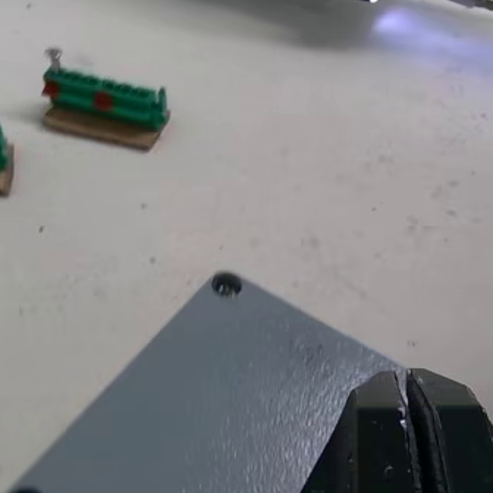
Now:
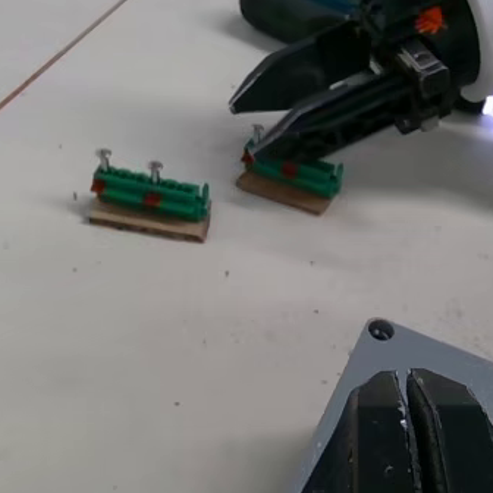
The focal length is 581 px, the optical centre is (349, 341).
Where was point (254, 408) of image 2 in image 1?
[86, 381]
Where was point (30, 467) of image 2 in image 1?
out of view
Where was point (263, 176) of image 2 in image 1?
[73, 110]
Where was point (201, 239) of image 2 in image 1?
[4, 192]
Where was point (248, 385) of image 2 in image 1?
[77, 355]
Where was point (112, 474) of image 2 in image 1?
out of view
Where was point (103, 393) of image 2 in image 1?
out of view
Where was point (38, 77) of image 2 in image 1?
out of view
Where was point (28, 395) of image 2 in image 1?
out of view
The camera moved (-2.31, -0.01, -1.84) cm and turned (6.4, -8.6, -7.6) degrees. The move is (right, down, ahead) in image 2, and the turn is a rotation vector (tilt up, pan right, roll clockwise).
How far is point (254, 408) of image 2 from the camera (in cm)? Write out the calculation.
In image 1: (86, 381)
Lens distortion: small
Without the rotation = (86, 381) rotated by (-6.4, 8.6, 7.6) degrees = (176, 415)
Parallax in x = 176 - 254 = -78 px
Pixels from centre = 176 - 349 = -173 px
Depth = (focal length * move right - pixels from centre * move ahead) / parallax = (581 * (-2.31) - (-173) * (-1.84)) / (-78) = (-1342.11 - 318.32) / (-78) = -1660.43 / (-78) = 21.3 cm
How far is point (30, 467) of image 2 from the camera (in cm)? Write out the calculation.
In image 1: out of view, so can't triangulate
Depth: about 18.3 cm
